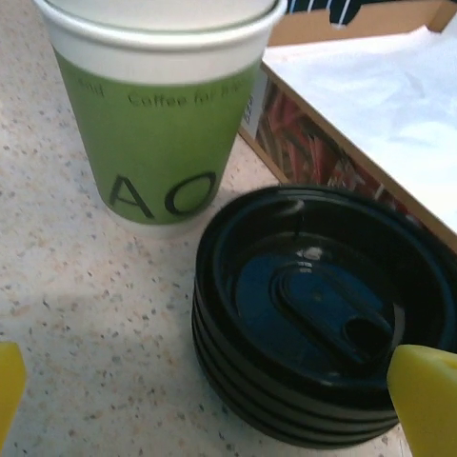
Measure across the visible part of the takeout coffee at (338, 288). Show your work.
Physical size ≈ 9.6 cm
Endpoints: (219, 397), (409, 224)
Size in the image = sqrt((409 - 219)^2 + (397 - 224)^2) = 257 px
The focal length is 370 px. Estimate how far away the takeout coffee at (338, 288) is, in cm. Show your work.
Depth = focal length * physical size / size in the image = 370 * 9.6 / 257 = 13.8 cm
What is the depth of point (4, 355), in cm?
8.6
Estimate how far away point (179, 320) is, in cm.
16.7
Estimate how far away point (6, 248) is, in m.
0.18
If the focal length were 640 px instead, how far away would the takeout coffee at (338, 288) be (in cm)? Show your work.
Depth = focal length * physical size / size in the image = 640 * 9.6 / 257 = 23.9 cm
